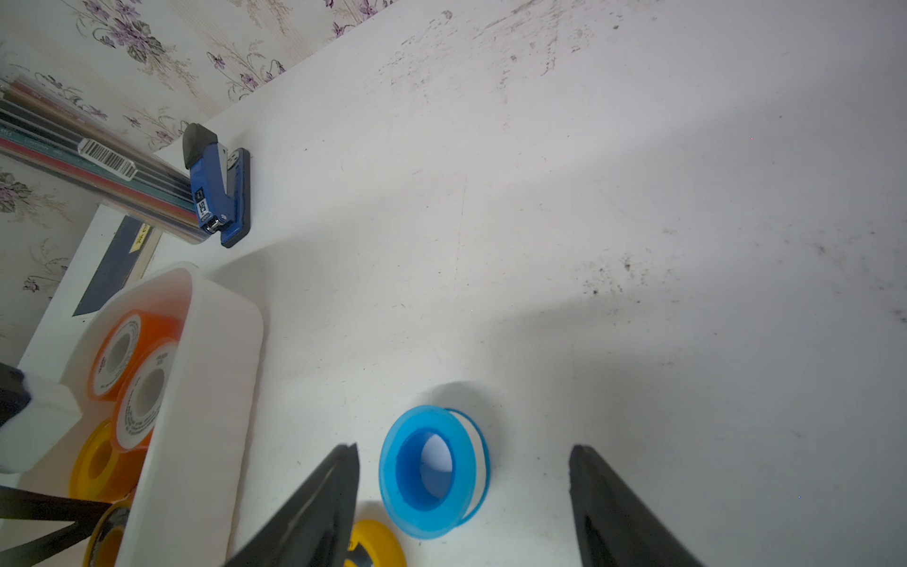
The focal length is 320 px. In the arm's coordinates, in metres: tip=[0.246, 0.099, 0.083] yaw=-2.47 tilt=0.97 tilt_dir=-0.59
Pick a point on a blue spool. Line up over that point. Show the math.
Blue spool: pixel (432, 470)
Going straight down, the gripper lands at: (522, 455)
Offset right in the image ≈ -0.050 m
Offset up in the image ≈ -0.009 m
Image right, in the arm's axes = (cos(yaw), sin(yaw)) = (cos(-2.47), sin(-2.47)) = (-0.783, -0.622)
Image up, in the arm's axes = (-sin(yaw), cos(yaw)) = (0.622, -0.783)
Move = offset right × image right + offset up × image up = -0.050 × (-0.783, -0.622) + (-0.009) × (0.622, -0.783) = (0.034, 0.038) m
Target = tip + move = (0.246, 0.099) + (0.034, 0.038) = (0.280, 0.137) m
Length of the move = √(0.034² + 0.038²) = 0.051 m
Lined up already (within 0.02 m)? 0.051 ≥ 0.02, so no
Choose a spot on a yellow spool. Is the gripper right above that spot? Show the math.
Yellow spool: pixel (377, 545)
Going straight down, the gripper lands at: (522, 455)
Offset right in the image ≈ -0.075 m
Offset up in the image ≈ -0.039 m
Image right, in the arm's axes = (cos(yaw), sin(yaw)) = (cos(-2.47), sin(-2.47)) = (-0.783, -0.622)
Image up, in the arm's axes = (-sin(yaw), cos(yaw)) = (0.622, -0.783)
Move = offset right × image right + offset up × image up = -0.075 × (-0.783, -0.622) + (-0.039) × (0.622, -0.783) = (0.034, 0.077) m
Target = tip + move = (0.246, 0.099) + (0.034, 0.077) = (0.280, 0.176) m
Length of the move = √(0.034² + 0.077²) = 0.084 m
Lined up (within 0.02 m)? 0.084 ≥ 0.02, so no
